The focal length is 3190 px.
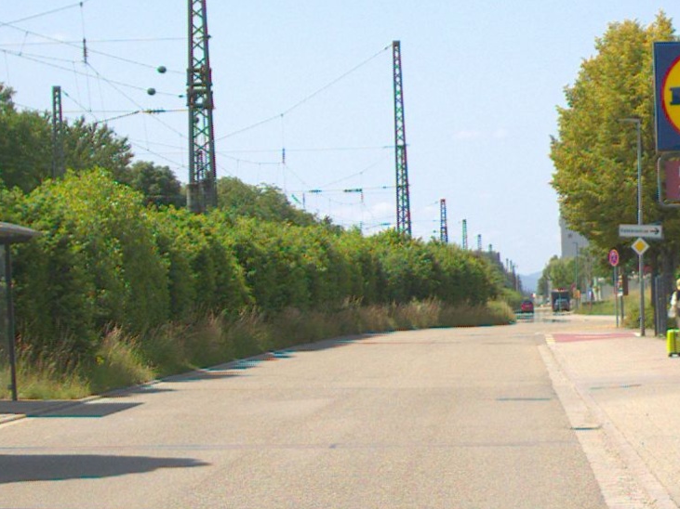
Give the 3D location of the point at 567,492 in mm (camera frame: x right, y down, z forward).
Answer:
(1621, 1690, 22639)

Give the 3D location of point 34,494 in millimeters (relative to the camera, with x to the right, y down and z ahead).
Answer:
(-2188, 1716, 22943)

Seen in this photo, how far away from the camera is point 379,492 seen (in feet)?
74.9

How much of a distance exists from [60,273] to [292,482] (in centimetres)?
2439

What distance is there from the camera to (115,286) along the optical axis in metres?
51.0

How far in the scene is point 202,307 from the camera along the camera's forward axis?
66048 millimetres

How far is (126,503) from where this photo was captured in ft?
71.7

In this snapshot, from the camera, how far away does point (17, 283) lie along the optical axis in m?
47.6

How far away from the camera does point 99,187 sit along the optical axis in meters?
57.6

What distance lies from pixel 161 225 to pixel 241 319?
1354 centimetres

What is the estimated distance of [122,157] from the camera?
59.9m

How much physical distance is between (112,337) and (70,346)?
270 centimetres

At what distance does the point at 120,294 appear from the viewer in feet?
168

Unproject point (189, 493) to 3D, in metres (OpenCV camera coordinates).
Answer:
(-1.08, 1.71, 22.86)

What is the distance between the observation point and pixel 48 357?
46.7 m

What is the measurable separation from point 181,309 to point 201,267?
4014 mm
